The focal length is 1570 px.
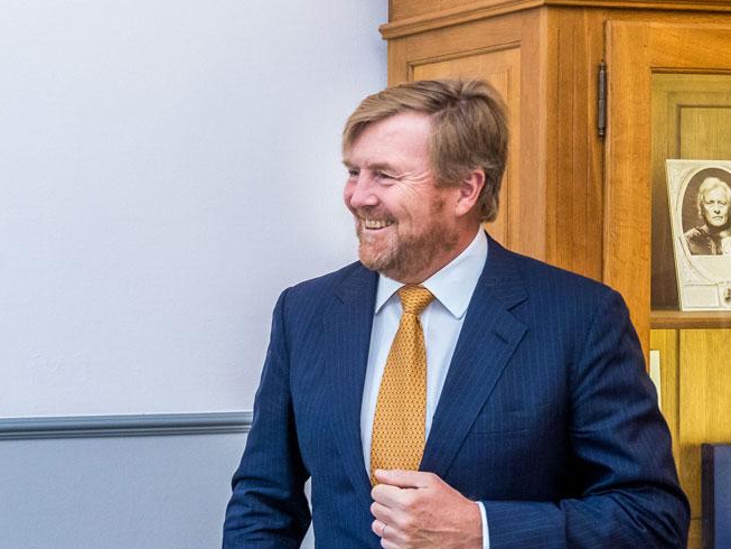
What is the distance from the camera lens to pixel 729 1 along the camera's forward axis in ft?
9.17

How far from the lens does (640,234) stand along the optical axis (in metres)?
2.77

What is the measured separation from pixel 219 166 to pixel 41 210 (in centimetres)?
38

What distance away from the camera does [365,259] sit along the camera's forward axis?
7.08ft

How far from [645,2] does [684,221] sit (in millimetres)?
397

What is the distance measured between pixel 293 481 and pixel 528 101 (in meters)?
0.85

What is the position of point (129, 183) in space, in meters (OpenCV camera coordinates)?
(-0.47, -0.18, 3.09)

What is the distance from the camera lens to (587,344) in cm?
212

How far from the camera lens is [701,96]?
285cm

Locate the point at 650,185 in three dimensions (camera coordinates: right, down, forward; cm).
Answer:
(49, -15, 279)

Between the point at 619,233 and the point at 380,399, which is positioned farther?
the point at 619,233

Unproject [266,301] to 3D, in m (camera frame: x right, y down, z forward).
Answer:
(-0.20, 0.06, 3.21)

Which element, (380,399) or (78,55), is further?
(78,55)

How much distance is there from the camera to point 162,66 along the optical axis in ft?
10.2

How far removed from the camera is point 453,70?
2.99m

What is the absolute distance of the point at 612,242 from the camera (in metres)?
2.74

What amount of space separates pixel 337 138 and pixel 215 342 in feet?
1.61

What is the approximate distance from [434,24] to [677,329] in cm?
73

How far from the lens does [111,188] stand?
307 cm

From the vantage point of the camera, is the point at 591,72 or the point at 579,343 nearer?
the point at 579,343

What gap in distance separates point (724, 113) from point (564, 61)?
0.36 meters
